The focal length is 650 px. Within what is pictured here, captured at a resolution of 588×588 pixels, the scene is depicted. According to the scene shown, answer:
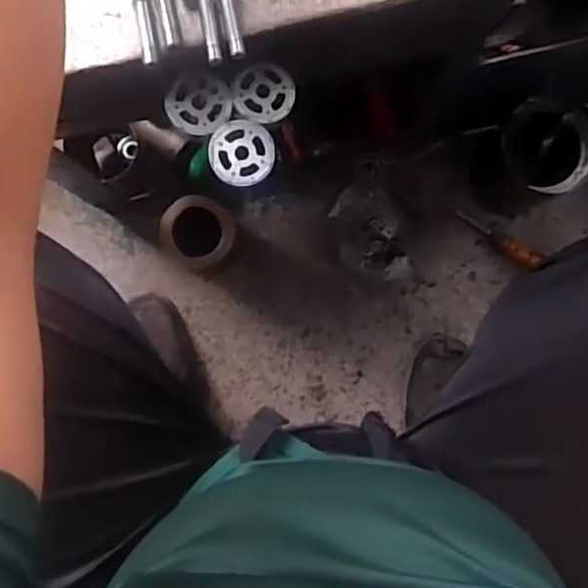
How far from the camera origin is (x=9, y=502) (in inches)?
8.89

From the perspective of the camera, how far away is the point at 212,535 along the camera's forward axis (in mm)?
393

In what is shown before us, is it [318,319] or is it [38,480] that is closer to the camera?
[38,480]

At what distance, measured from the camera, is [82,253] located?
93.5 cm

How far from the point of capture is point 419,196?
90.1 centimetres

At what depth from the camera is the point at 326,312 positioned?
903 mm

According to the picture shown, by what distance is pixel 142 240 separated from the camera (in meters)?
0.925

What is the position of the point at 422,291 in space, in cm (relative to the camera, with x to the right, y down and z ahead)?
(18.2, -0.3, 92.2)

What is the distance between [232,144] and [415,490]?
29.8 centimetres

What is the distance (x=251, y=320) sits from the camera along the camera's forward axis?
0.912 meters

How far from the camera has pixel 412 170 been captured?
89.1 cm

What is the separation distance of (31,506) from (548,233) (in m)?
0.845

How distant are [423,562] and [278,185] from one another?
65.7 centimetres

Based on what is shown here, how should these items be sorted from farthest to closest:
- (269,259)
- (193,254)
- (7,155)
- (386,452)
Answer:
(269,259) > (193,254) > (386,452) > (7,155)

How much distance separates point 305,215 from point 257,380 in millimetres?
246

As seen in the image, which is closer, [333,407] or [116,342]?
[116,342]

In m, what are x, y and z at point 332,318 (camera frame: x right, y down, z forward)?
(0.053, 0.034, 0.903)

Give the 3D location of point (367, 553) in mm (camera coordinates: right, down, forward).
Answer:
(43, 152, 377)

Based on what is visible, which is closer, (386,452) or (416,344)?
(386,452)

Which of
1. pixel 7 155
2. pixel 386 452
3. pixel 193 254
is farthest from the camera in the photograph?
pixel 193 254

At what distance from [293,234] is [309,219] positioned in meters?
0.033

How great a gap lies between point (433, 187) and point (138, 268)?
0.428 meters

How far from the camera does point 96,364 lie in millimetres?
505
